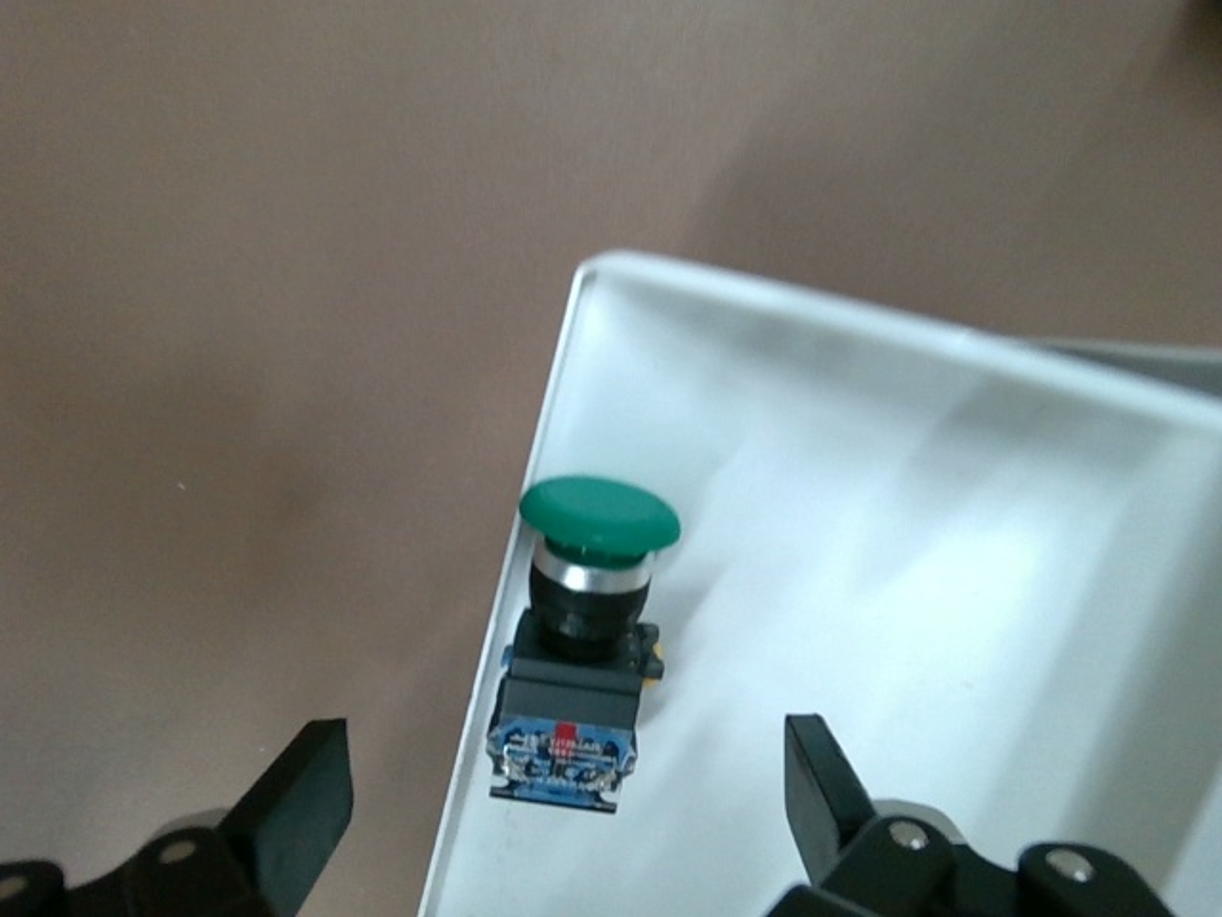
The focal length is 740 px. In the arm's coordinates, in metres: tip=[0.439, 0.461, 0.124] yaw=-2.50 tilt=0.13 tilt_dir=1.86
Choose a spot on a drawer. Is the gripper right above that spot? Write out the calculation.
Drawer: at (919, 574)
Going straight down, the gripper lands at: (574, 683)
Gap right in the image ≈ 0.095 m
Gap up in the image ≈ 0.015 m
Image right, in the arm's axes = (cos(yaw), sin(yaw)) = (cos(-2.50), sin(-2.50)) = (-0.801, -0.598)
Image up, in the arm's axes = (-sin(yaw), cos(yaw)) = (0.598, -0.801)
Move = gap right × image right + gap up × image up = 0.095 × (-0.801, -0.598) + 0.015 × (0.598, -0.801) = (-0.067, -0.069) m
Target = tip + move = (0.439, 0.461) + (-0.067, -0.069) = (0.372, 0.392) m
Distance to move = √((-0.067)² + (-0.069)²) = 0.096 m
Lined up (within 0.02 m)? 0.096 ≥ 0.02, so no
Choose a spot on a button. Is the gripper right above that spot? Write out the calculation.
Button: at (583, 631)
Going straight down, the gripper lands at: (574, 683)
Gap right in the image ≈ 0.002 m
Gap up in the image ≈ 0.015 m
Image right, in the arm's axes = (cos(yaw), sin(yaw)) = (cos(-2.50), sin(-2.50)) = (-0.801, -0.598)
Image up, in the arm's axes = (-sin(yaw), cos(yaw)) = (0.598, -0.801)
Move = gap right × image right + gap up × image up = 0.002 × (-0.801, -0.598) + 0.015 × (0.598, -0.801) = (0.007, -0.013) m
Target = tip + move = (0.439, 0.461) + (0.007, -0.013) = (0.446, 0.448) m
Distance to move = √(0.007² + (-0.013)²) = 0.015 m
Lined up (within 0.02 m)? 0.015 < 0.02, so yes
